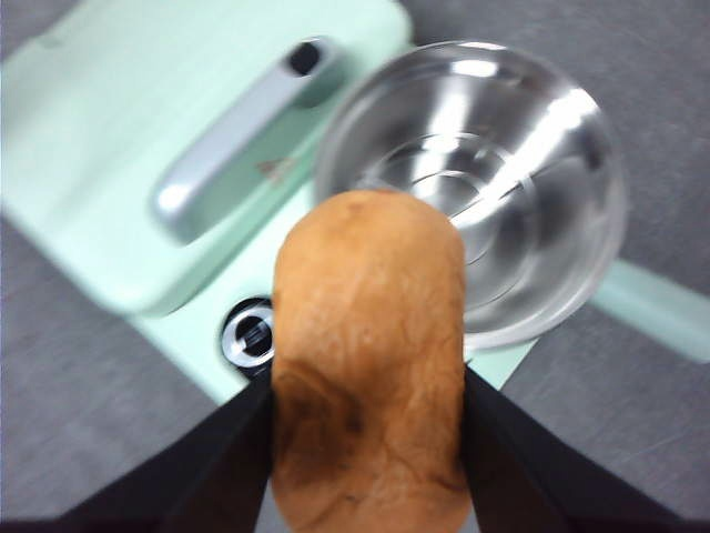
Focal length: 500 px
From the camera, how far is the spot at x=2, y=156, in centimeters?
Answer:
approx. 29.2 cm
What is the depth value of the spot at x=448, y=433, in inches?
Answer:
approx. 4.1 in
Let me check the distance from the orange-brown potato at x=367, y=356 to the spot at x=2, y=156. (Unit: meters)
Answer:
approx. 0.296 m
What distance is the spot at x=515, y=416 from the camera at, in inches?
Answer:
approx. 3.7 in
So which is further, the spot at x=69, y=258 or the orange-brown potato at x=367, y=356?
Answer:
the spot at x=69, y=258
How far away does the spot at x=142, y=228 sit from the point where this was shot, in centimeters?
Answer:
approx. 28.5 cm
